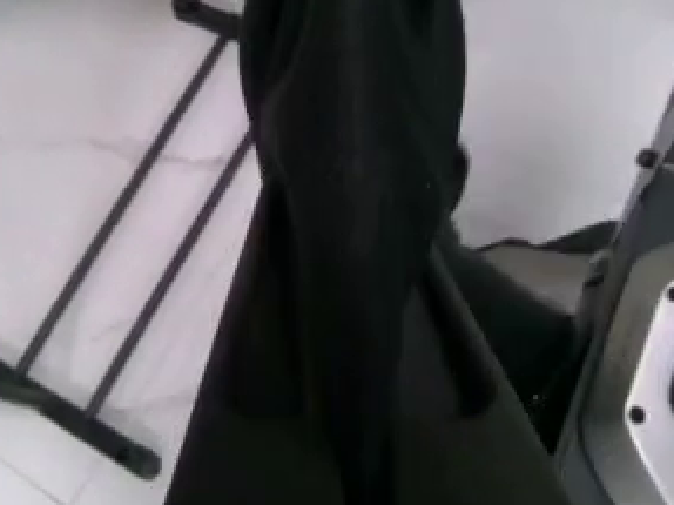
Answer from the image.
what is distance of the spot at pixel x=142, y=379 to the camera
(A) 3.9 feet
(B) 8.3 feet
(A)
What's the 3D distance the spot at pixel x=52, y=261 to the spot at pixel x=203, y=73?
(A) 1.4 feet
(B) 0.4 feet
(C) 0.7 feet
(A)
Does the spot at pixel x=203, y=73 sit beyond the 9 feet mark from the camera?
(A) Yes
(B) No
(B)
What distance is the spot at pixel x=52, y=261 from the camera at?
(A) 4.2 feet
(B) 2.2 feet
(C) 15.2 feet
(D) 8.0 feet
(A)
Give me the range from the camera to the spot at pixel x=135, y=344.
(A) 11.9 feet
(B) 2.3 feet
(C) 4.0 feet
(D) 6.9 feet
(C)
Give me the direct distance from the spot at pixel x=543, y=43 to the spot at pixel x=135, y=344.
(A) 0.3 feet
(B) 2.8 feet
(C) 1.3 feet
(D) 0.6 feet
(B)
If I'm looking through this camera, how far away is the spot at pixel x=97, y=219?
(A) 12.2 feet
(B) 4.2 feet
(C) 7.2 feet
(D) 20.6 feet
(B)
